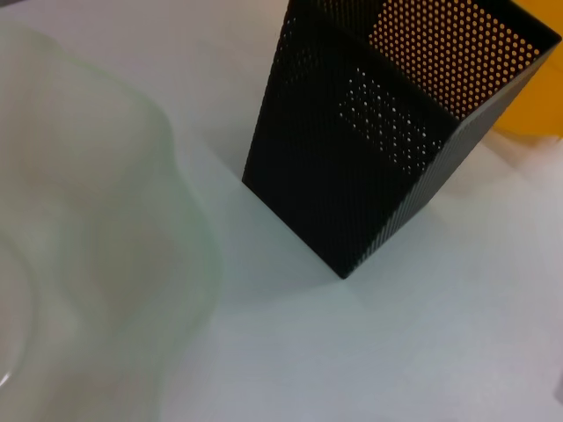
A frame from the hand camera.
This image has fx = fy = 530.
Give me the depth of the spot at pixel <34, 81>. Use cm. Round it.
It's about 21 centimetres away.

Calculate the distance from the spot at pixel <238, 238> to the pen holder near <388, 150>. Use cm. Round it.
Around 9 centimetres.

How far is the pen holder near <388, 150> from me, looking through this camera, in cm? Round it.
Depth: 18 centimetres.

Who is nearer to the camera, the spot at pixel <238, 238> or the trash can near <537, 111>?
The nearer one is the spot at pixel <238, 238>.

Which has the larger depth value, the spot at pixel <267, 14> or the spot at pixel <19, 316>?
the spot at pixel <267, 14>

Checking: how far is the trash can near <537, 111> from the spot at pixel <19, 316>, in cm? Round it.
I'd say 26 centimetres.

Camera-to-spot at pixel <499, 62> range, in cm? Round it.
Its depth is about 21 centimetres.

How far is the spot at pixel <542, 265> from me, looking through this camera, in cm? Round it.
About 27 centimetres from the camera.

